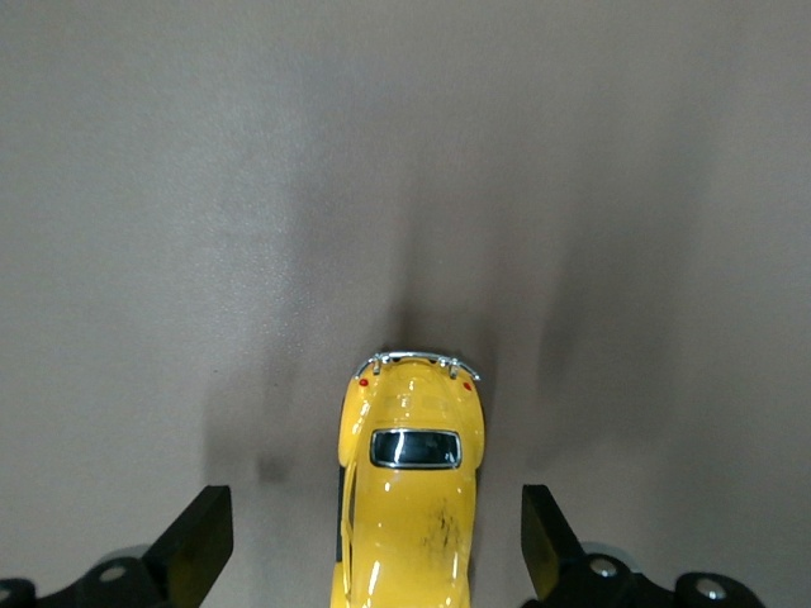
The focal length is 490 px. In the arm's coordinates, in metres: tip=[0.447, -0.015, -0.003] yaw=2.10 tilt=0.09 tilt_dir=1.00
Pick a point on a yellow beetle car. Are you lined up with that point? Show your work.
Yellow beetle car: pixel (409, 488)
Where the gripper would land: (378, 495)
Error right in the image ≈ 0.010 m
Error up in the image ≈ 0.022 m
Image right, in the arm's axes = (cos(yaw), sin(yaw)) = (cos(2.10), sin(2.10)) = (-0.505, 0.863)
Image up, in the arm's axes = (-sin(yaw), cos(yaw)) = (-0.863, -0.505)
Move = error right × image right + error up × image up = 0.010 × (-0.505, 0.863) + 0.022 × (-0.863, -0.505) = (-0.024, -0.002) m
New position = tip + move = (0.447, -0.015) + (-0.024, -0.002) = (0.423, -0.017) m
Length of the move = √((-0.024)² + (-0.002)²) = 0.024 m
Lined up (within 0.02 m)? 0.024 ≥ 0.02, so no
